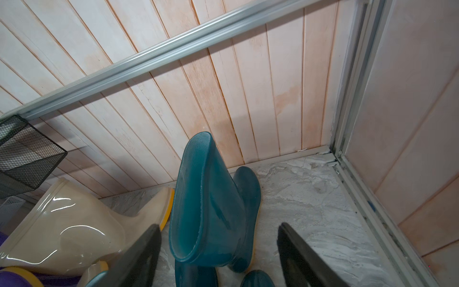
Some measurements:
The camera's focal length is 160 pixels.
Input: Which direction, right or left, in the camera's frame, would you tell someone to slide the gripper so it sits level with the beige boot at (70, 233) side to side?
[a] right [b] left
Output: b
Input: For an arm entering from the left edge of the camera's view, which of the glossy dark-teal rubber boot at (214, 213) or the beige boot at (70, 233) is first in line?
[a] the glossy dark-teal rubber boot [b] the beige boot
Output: b
